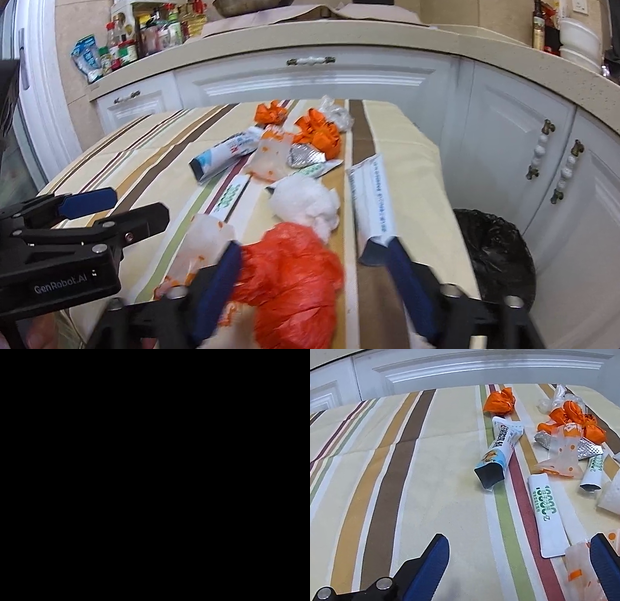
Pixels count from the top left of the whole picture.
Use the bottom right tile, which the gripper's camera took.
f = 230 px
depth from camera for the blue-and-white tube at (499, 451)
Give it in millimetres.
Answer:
209 mm
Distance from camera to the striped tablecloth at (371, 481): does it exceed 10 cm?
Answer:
yep
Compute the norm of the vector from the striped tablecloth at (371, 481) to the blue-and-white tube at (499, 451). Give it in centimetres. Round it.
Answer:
15 cm
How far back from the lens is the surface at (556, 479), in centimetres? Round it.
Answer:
22 cm
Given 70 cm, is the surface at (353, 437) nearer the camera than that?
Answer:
yep
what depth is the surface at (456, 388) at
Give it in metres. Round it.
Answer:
0.47 m
